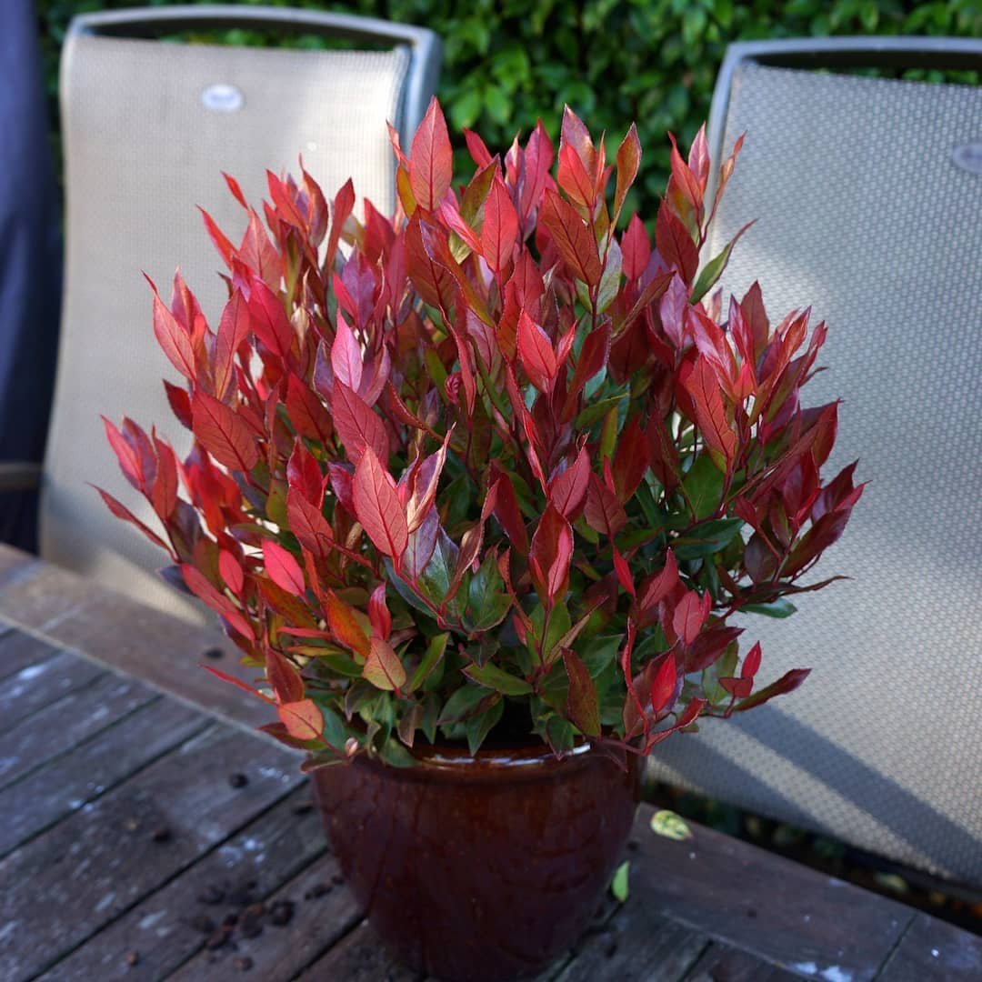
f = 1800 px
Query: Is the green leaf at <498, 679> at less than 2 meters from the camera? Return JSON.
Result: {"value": true}
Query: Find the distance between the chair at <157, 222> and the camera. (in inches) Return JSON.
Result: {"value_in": 90.0}
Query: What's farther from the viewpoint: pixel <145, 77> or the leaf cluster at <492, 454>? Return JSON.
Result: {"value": "pixel <145, 77>"}
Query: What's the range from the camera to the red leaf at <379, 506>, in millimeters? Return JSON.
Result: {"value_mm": 1075}
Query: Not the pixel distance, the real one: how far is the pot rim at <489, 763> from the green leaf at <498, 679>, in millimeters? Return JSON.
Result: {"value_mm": 88}
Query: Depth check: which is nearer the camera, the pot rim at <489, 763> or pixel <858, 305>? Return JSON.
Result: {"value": "pot rim at <489, 763>"}
